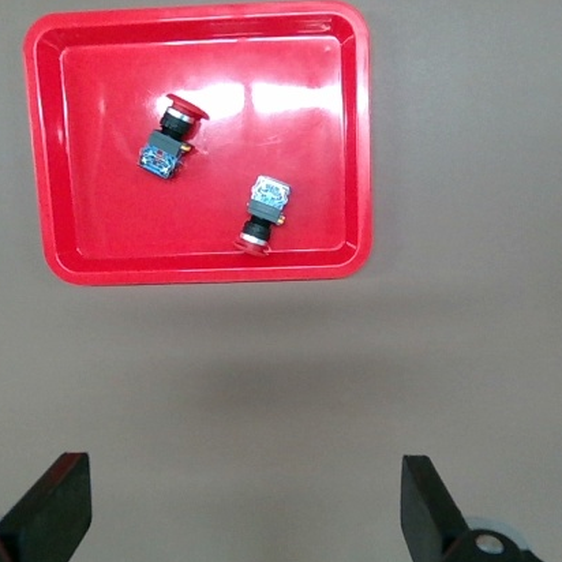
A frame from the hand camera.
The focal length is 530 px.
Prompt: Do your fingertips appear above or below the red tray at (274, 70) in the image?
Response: In the image, the fingertips are below the red tray at (274, 70).

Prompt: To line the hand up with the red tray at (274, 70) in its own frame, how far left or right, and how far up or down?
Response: Shift 0.3 centimetres right and 22.7 centimetres up.

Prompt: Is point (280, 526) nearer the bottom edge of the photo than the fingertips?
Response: Yes.

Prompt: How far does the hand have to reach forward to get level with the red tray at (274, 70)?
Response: It's 38.8 centimetres.

